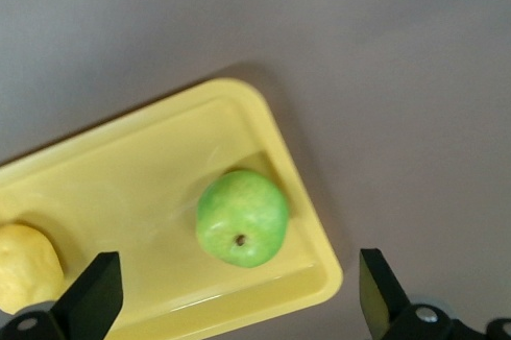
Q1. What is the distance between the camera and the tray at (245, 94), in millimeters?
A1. Approx. 322 millimeters

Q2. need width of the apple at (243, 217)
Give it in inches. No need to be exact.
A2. Approx. 3 inches

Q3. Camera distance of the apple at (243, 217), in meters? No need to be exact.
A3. Approx. 0.32 meters

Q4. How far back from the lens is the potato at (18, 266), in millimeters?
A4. Approx. 365 millimeters

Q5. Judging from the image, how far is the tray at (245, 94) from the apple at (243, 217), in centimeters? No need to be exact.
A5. Approx. 10 centimeters

